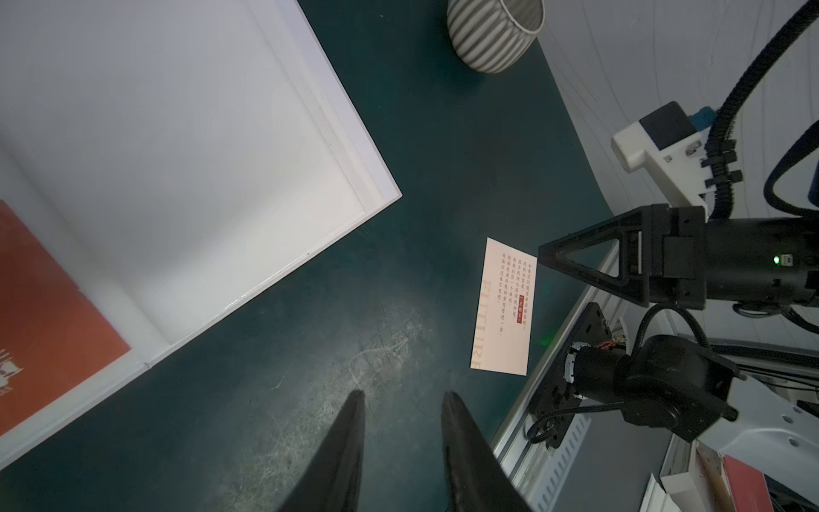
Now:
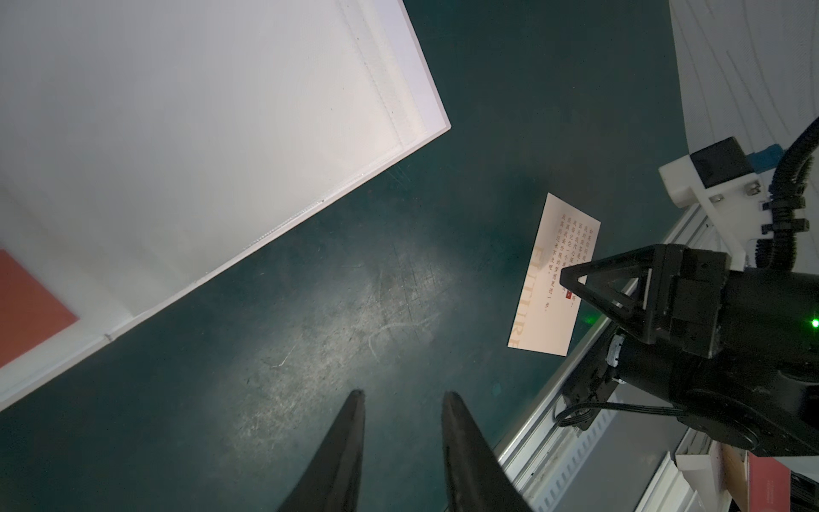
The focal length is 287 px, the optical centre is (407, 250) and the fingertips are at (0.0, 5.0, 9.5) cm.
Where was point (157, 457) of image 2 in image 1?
[174, 470]
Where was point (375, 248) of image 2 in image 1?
[349, 288]
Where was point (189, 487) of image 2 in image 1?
[198, 500]
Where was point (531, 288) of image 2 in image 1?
[484, 315]
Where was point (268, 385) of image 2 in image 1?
[266, 405]
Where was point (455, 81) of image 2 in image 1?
[401, 163]
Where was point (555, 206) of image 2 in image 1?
[495, 247]
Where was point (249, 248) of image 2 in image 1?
[253, 291]
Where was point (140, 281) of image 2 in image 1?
[173, 315]
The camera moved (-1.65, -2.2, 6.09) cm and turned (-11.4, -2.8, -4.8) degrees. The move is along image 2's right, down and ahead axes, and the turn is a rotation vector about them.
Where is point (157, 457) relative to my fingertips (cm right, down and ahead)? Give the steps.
Same point in image 1: (174, 470)
Lens distortion: small
Without the rotation = (174, 470) rotated by (11.4, 2.8, 4.8) degrees = (207, 369)
Disparity in y = 369 - 457 = -88 px
Pixels from centre = 369 - 250 = 119 px
Depth = (focal length · move down - pixels from centre · move ahead) / disparity = (287 · (-2.2) - 119 · 6.09) / (-88) = (-631.4 - 724.71) / (-88) = -1356.11 / (-88) = 15.4 cm
Right of the camera ≈ -13.5 cm
Down from the camera ≈ 10.4 cm
Offset = (right, down, depth) - fingertips = (-13.5, 10.4, 15.4) - (0.0, 5.0, 9.5) = (-13.5, 5.4, 5.9) cm
Is that point where the fingertips would close? no
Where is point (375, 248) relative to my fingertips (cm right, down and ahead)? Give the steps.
Same point in image 1: (349, 288)
Lens distortion: small, but non-square pixels can throw off triangulation
Estimated depth ≈ 19.5 cm
Right of the camera = (x - centre x) · depth / focal length = (375 - 407) · 19.5 / 287 = -2.2 cm
Down from the camera = (y - centre y) · depth / focal length = (248 - 250) · 19.5 / 287 = -0.1 cm
Offset = (right, down, depth) - fingertips = (-2.2, -0.1, 19.5) - (0.0, 5.0, 9.5) = (-2.2, -5.1, 10.0) cm
Is that point where the fingertips would close? no
